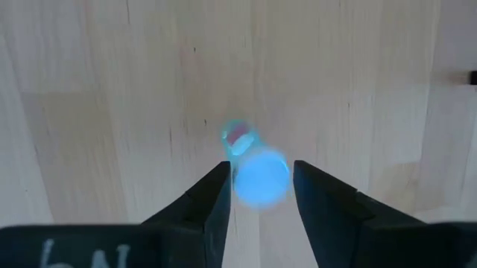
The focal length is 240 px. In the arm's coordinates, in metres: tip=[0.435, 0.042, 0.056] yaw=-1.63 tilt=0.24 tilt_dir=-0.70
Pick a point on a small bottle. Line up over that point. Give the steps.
Small bottle: pixel (261, 170)
Spot straight below the gripper: (260, 172)
Error right in the image ~ 0.000 m
Error up in the image ~ 0.002 m
Image right, in the arm's axes = (cos(yaw), sin(yaw)) = (cos(-1.63), sin(-1.63)) = (-0.059, -0.998)
Image up, in the arm's axes = (-sin(yaw), cos(yaw)) = (0.998, -0.059)
Move = error right * image right + error up * image up = 0.000 * (-0.059, -0.998) + 0.002 * (0.998, -0.059) = (0.002, 0.000) m
Target = tip + move = (0.435, 0.042) + (0.002, 0.000) = (0.437, 0.042) m
Distance to move = sqrt(0.002**2 + 0.000**2) = 0.002 m
Lined up before the move (within 0.02 m)? 0.002 < 0.02, so yes
